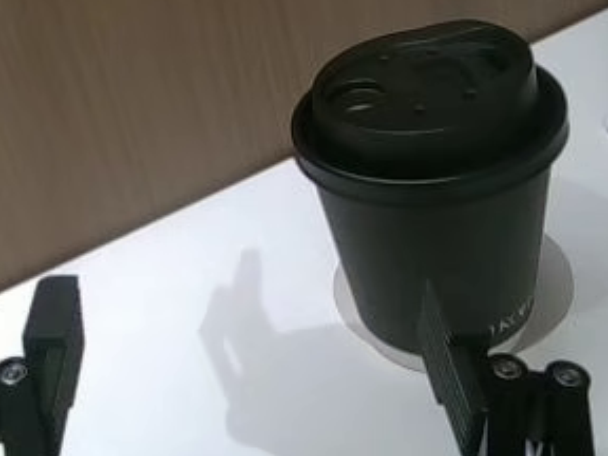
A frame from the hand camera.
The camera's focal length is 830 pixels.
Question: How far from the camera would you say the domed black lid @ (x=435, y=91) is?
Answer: It's roughly 26.3 cm from the lens.

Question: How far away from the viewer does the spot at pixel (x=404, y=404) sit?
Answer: Its depth is about 30.7 cm.

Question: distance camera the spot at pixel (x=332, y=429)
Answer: I'd say 30.3 cm.

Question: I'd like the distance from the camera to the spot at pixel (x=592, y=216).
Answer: Somewhere near 37.1 cm.

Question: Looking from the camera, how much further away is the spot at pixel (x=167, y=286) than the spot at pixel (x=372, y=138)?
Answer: My estimate is 12.8 cm.

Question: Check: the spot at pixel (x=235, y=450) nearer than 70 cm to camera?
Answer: Yes

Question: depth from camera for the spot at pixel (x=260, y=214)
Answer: About 41.5 cm.

